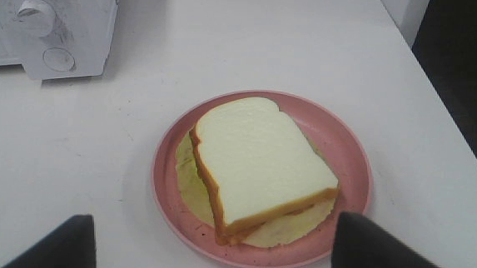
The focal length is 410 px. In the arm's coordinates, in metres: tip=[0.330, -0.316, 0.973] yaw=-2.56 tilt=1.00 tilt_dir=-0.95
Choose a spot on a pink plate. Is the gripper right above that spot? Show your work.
Pink plate: pixel (347, 147)
Spot straight below the gripper: below the image
Offset right in the image ≈ 0.130 m
Offset up in the image ≈ 0.194 m
Image right, in the arm's axes = (cos(yaw), sin(yaw)) = (cos(-2.56), sin(-2.56)) = (-0.836, -0.549)
Image up, in the arm's axes = (-sin(yaw), cos(yaw)) = (0.549, -0.836)
Move = offset right × image right + offset up × image up = 0.130 × (-0.836, -0.549) + 0.194 × (0.549, -0.836) = (-0.002, -0.234) m
New position = tip + move = (0.330, -0.316) + (-0.002, -0.234) = (0.328, -0.550) m
Distance to move = √((-0.002)² + (-0.234)²) = 0.234 m
Lined up (within 0.02 m)? 0.234 ≥ 0.02, so no
